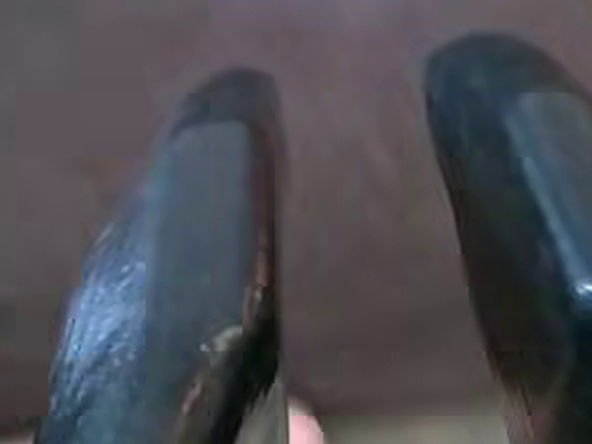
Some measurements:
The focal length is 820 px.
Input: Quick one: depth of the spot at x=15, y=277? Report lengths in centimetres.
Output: 44.6cm
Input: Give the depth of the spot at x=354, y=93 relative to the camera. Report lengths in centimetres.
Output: 45.7cm
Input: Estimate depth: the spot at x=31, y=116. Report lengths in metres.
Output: 0.461m
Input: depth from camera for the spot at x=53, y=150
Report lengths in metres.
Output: 0.452m
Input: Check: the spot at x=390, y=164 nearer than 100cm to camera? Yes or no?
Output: yes
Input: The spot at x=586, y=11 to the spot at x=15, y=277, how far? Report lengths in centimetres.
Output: 36.7cm
